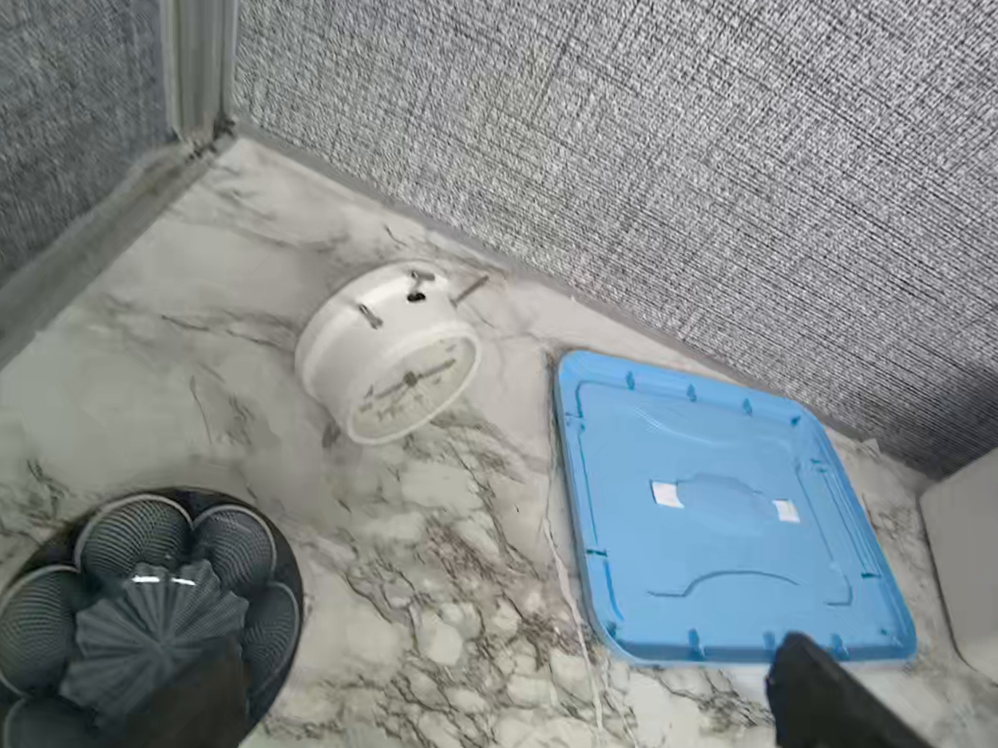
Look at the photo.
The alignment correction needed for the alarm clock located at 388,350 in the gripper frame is 2.4 inches left and 1.5 inches down.
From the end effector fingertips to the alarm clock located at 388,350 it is 8.6 inches.
